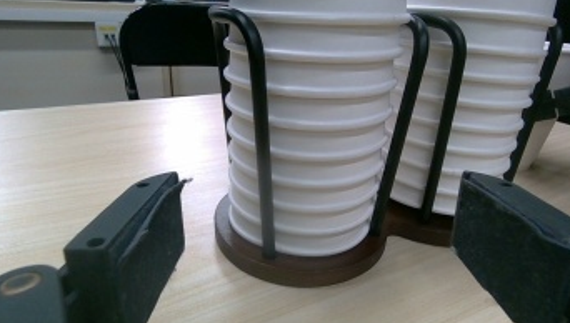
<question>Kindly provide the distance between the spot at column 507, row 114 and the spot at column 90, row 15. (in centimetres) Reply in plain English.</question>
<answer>Somewhere around 149.1 centimeters.</answer>
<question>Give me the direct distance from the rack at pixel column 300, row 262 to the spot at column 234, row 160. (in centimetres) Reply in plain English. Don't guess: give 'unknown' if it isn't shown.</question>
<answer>About 6.3 centimeters.</answer>
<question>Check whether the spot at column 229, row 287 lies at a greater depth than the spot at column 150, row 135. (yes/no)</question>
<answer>no</answer>
